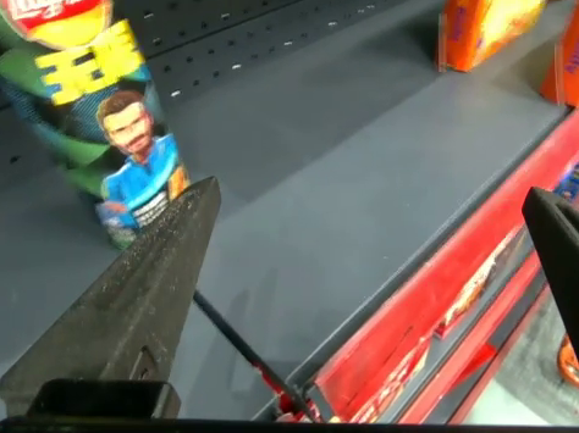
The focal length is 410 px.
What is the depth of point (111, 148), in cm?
21.8
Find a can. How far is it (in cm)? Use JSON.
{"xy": [64, 55], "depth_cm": 18.2}
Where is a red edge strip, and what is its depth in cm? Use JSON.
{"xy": [352, 377], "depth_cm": 23.1}
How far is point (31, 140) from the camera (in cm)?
32.7
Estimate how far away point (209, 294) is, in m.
0.254
